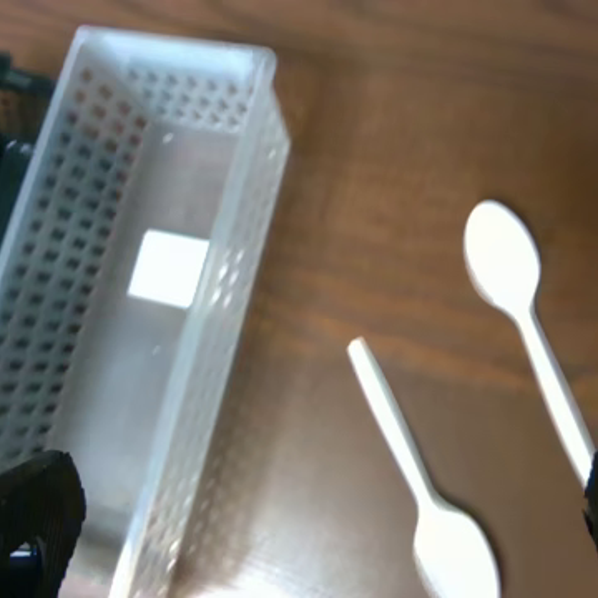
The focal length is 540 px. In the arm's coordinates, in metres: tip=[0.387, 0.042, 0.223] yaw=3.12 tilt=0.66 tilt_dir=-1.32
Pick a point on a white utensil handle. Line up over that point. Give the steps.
White utensil handle: pixel (367, 371)
Going straight down, the gripper lands at: (406, 435)
Error right in the picture ≈ -0.023 m
Error up in the picture ≈ 0.038 m
Picture right, in the arm's axes = (cos(yaw), sin(yaw)) = (cos(3.12), sin(3.12)) = (-1.000, 0.022)
Picture up, in the arm's axes = (-sin(yaw), cos(yaw)) = (-0.022, -1.000)
Move = error right · picture right + error up · picture up = -0.023 · (-1.000, 0.022) + 0.038 · (-0.022, -1.000) = (0.022, -0.039) m
Goal = tip + move = (0.387, 0.042) + (0.022, -0.039) = (0.409, 0.003) m
Distance to move = √(0.022² + (-0.039)²) = 0.045 m
Already lined up (within 0.02 m)? 0.045 ≥ 0.02, so no
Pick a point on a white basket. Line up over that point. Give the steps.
White basket: pixel (98, 357)
Going straight down, the gripper lands at: (406, 435)
Error right in the picture ≈ -0.206 m
Error up in the picture ≈ 0.048 m
Picture right, in the arm's axes = (cos(yaw), sin(yaw)) = (cos(3.12), sin(3.12)) = (-1.000, 0.022)
Picture up, in the arm's axes = (-sin(yaw), cos(yaw)) = (-0.022, -1.000)
Move = error right · picture right + error up · picture up = -0.206 · (-1.000, 0.022) + 0.048 · (-0.022, -1.000) = (0.205, -0.053) m
Goal = tip + move = (0.387, 0.042) + (0.205, -0.053) = (0.592, -0.011) m
Distance to move = √(0.205² + (-0.053)²) = 0.212 m
Already lined up (within 0.02 m)? 0.212 ≥ 0.02, so no
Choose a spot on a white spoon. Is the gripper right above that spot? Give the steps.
White spoon: pixel (500, 246)
Going straight down, the gripper lands at: (406, 435)
Error right in the picture ≈ 0.059 m
Error up in the picture ≈ 0.111 m
Picture right, in the arm's axes = (cos(yaw), sin(yaw)) = (cos(3.12), sin(3.12)) = (-1.000, 0.022)
Picture up, in the arm's axes = (-sin(yaw), cos(yaw)) = (-0.022, -1.000)
Move = error right · picture right + error up · picture up = 0.059 · (-1.000, 0.022) + 0.111 · (-0.022, -1.000) = (-0.061, -0.110) m
Goal = tip + move = (0.387, 0.042) + (-0.061, -0.110) = (0.326, -0.068) m
Distance to move = √((-0.061)² + (-0.110)²) = 0.126 m
Lined up (within 0.02 m)? 0.126 ≥ 0.02, so no
